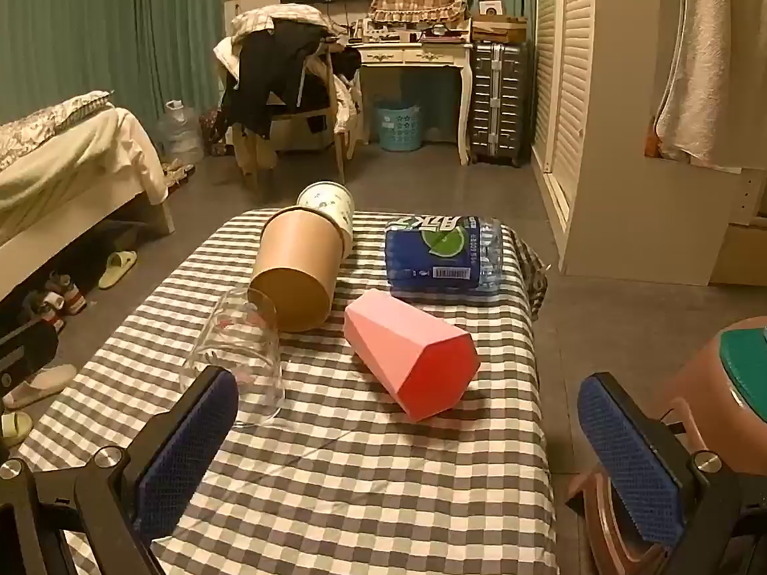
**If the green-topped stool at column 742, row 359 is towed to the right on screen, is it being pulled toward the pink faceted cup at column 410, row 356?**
no

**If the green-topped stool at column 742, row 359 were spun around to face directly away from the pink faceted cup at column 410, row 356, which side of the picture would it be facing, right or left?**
right

